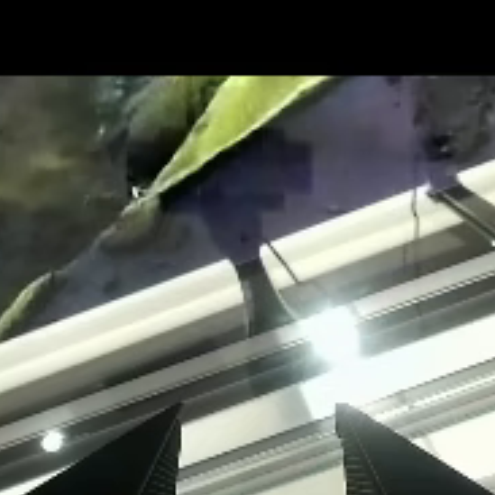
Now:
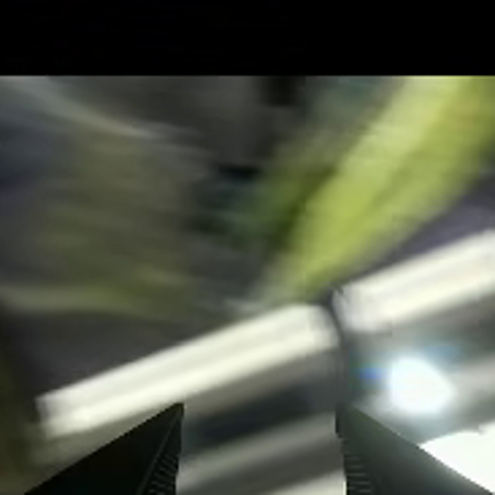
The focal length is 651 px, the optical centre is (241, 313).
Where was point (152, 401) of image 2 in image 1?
[20, 343]
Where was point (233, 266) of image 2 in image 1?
[94, 197]
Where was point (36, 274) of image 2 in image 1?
out of view
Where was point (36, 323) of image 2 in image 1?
out of view
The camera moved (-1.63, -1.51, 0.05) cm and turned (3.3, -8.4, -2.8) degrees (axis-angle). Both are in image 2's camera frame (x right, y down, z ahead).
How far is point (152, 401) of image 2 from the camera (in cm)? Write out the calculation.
Same point in image 1: (20, 343)
Lens distortion: small
With the camera's turn undone = (20, 343) rotated by (-3.3, 8.4, 2.8) degrees = (119, 371)
Disparity in x = 119 - 152 = -33 px
Pixels from centre = 119 - 241 = -122 px
Depth = (focal length × move right - pixels from centre × move ahead) / disparity = (651 × (-1.63) - (-122) × 0.05) / (-33) = (-1061.13 - (-6.1)) / (-33) = -1055.03 / (-33) = 32.0 cm
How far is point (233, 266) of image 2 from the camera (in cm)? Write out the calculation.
Same point in image 1: (94, 197)
Lens distortion: small
With the camera's turn undone = (94, 197) rotated by (-3.3, 8.4, 2.8) degrees = (197, 233)
Disparity in x = 197 - 233 = -36 px
Pixels from centre = 197 - 241 = -44 px
Depth = (focal length × move right - pixels from centre × move ahead) / disparity = (651 × (-1.63) - (-44) × 0.05) / (-36) = (-1061.13 - (-2.2)) / (-36) = -1058.93 / (-36) = 29.4 cm
